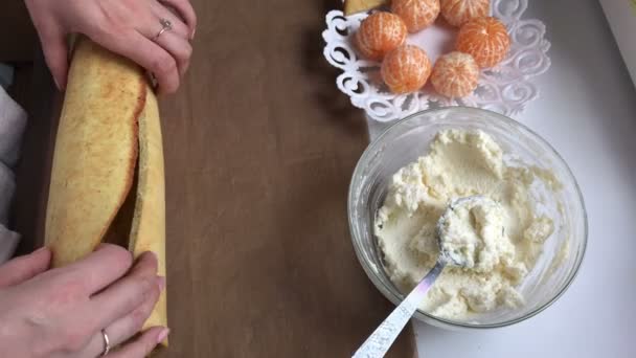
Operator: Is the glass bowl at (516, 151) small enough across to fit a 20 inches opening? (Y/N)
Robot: Y
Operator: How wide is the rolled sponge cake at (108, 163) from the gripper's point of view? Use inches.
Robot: 3.4 inches
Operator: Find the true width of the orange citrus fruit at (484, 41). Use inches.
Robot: 2.0 inches
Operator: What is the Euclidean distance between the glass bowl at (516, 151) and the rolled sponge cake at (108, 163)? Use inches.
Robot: 13.9 inches
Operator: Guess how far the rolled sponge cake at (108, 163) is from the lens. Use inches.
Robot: 25.9 inches
